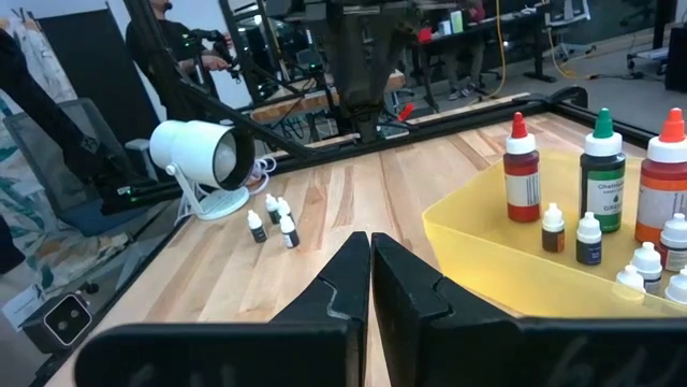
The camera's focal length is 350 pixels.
Find the distance between the red bottle at [523, 170] and the camera. (in inches) No need to be exact. Number only.
14
i need the depth for the orange bottle at [666, 177]
(in inches) No need to be exact. Number only.
11
Camera distance of the green bottle at [601, 173] (inches)? No need to be exact. Number only.
12
farther from camera: point [160, 196] than point [427, 285]?
yes
How far from the camera would you say point [415, 230] is (inches)? No need to be exact. Number only.
17
Estimate how far from the lens point [437, 100] is. (in inches) No need to be exact. Number only.
160
Give me the difference in range between point [27, 186] and point [386, 119], the first being farther. (in inches) No need to be exact. Number only.
54
Give the 3D distance separating the orange bottle at [666, 177] and point [427, 285]. (in inches) No need to be exact. Number only.
13
